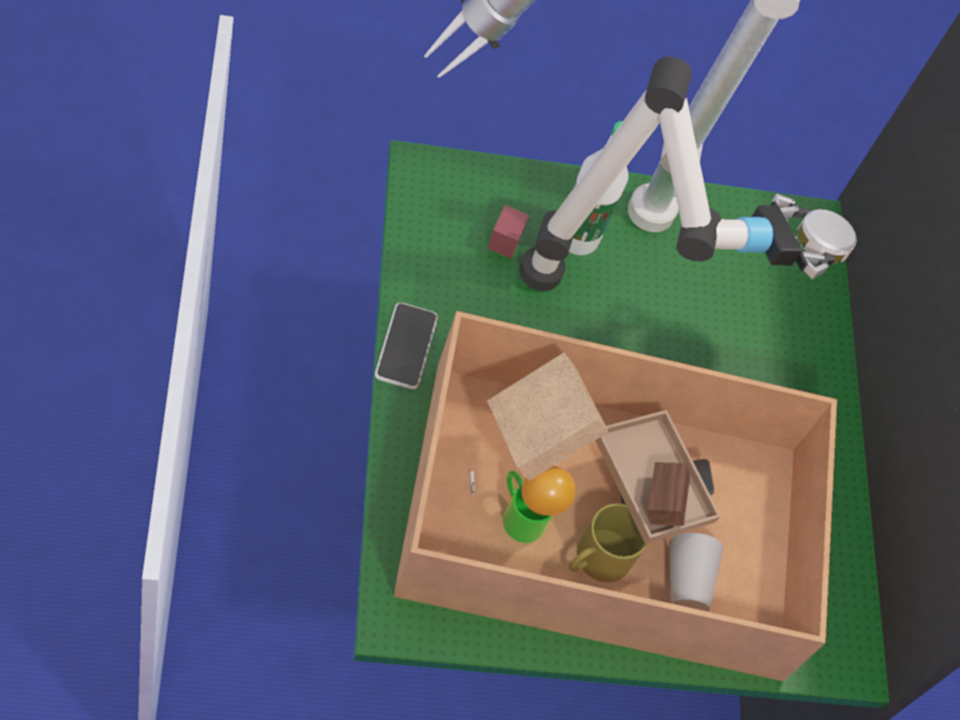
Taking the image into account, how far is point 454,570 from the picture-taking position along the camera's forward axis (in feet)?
7.60

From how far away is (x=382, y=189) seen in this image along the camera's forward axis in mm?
3605

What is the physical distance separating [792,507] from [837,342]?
13.49 inches

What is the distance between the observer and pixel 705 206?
7.754 ft

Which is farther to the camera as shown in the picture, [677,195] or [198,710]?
[198,710]

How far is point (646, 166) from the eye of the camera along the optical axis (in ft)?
12.38

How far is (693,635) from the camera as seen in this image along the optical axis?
7.826ft

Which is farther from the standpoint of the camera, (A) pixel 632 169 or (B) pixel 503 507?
(A) pixel 632 169

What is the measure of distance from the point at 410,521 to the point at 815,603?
1.970 feet

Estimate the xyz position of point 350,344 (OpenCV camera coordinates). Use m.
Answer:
(-0.266, -0.032, 3.401)

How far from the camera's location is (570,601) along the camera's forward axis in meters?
2.35

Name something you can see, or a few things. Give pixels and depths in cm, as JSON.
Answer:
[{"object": "mug", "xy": [522, 515], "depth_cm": 244.4}]

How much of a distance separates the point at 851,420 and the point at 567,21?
1565 millimetres

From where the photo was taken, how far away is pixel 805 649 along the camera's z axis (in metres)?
2.37

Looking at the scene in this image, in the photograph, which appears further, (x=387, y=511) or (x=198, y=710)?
(x=198, y=710)

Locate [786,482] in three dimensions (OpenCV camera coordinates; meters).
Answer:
(0.490, 0.196, 2.647)

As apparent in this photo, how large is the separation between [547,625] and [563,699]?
0.72m

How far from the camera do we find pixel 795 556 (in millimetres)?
2539
